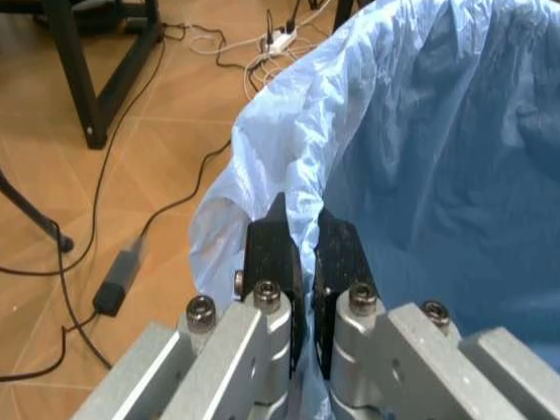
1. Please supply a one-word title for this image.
Gripping
2. When you look at this photo, can you tell me which of the two, the point at (381, 205) or the point at (14, 69), is positioned farther away from the camera that took it?
The point at (14, 69) is further away.
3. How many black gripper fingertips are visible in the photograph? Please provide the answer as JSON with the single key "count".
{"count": 2}
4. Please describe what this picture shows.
A robotic gripper is pinching the edge of a thin, crinkled blue plastic sheet above a tan floor with cables running across it.
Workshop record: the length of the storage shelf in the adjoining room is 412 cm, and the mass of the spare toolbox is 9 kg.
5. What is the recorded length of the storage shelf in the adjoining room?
The recorded length of the storage shelf is 412 cm.
6. Is it the case that the point at (467, 269) is closer to the camera than the crinkled light-blue bag @ (452, 150)?
No
7. Pick the nearer of the point at (551, 283) and the point at (212, 79).
Pretty sure it's the point at (551, 283).
